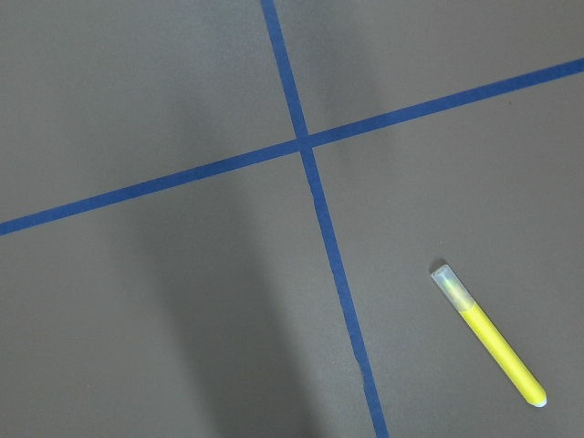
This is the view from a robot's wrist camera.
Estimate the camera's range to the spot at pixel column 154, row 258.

13.8 in

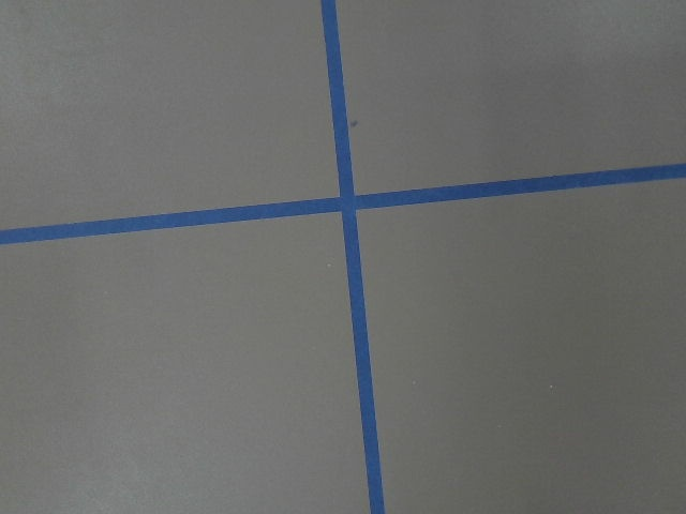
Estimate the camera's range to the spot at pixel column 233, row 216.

13.8 in

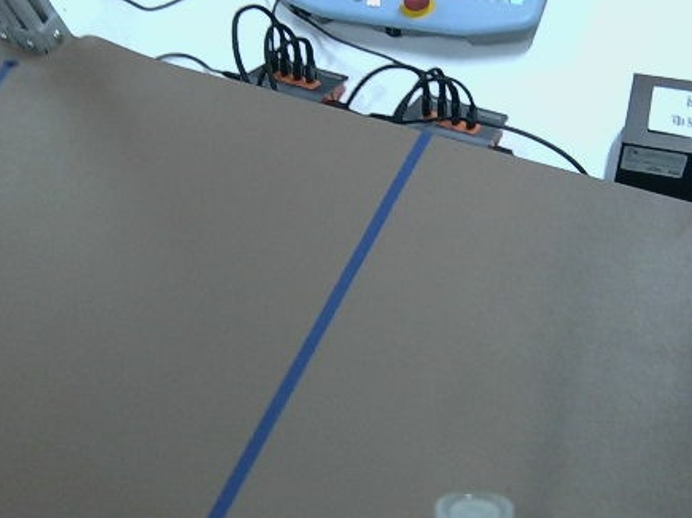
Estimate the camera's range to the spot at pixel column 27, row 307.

22.3 in

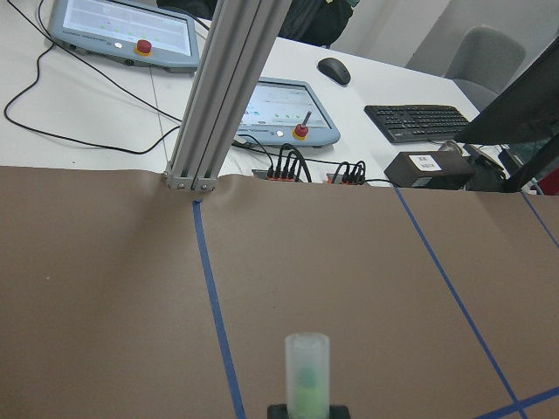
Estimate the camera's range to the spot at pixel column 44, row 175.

19.2 in

